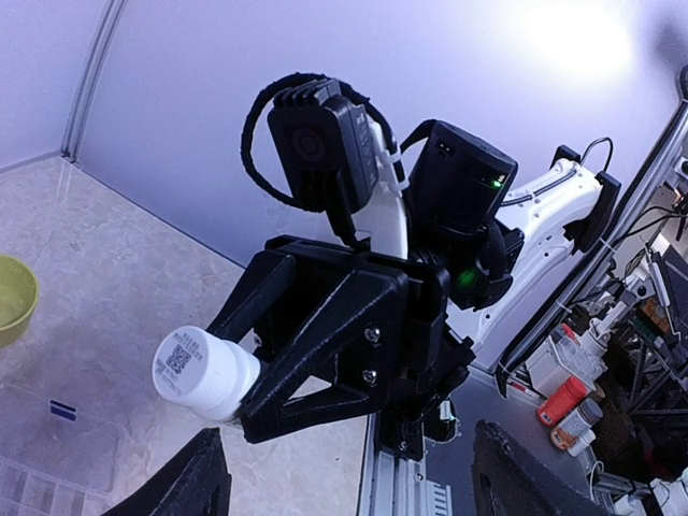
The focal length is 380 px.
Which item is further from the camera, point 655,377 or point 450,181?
point 655,377

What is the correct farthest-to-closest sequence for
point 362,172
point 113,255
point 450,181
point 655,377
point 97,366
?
point 655,377 → point 113,255 → point 97,366 → point 450,181 → point 362,172

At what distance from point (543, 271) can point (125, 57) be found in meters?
0.791

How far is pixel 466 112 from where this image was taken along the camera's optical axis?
555 millimetres

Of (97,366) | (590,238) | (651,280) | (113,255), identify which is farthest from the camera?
(651,280)

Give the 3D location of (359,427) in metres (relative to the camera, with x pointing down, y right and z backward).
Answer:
(0.216, 0.018, -0.454)

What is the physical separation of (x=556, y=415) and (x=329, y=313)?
726mm

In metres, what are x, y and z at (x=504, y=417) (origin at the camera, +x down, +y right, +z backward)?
(0.294, 0.295, -0.619)

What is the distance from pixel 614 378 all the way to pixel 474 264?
13.387ft

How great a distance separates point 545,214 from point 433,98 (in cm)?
30.9

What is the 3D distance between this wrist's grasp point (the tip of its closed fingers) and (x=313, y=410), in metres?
0.045

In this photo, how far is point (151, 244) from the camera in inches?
21.13

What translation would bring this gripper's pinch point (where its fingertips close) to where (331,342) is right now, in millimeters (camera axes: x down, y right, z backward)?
(-21, -6, -39)

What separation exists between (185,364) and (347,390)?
0.076 metres

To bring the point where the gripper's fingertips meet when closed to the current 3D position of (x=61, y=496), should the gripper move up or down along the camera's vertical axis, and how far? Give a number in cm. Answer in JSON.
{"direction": "down", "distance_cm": 14.2}

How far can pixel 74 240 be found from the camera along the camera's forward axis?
1.461 feet

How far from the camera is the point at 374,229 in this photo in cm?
18.1

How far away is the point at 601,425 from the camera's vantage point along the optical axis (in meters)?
2.378

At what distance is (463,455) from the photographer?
48.8 cm

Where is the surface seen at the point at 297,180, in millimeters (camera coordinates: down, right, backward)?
(-33, -20, -159)

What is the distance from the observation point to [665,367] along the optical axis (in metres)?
2.504

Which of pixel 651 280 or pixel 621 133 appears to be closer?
pixel 621 133

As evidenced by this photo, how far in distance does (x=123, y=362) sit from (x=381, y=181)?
34.5 centimetres

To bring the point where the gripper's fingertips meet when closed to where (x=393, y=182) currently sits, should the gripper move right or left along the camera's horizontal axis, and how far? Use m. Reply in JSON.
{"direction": "right", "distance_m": 0.020}

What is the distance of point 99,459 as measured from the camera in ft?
0.825

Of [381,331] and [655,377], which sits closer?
[381,331]

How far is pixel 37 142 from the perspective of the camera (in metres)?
0.535
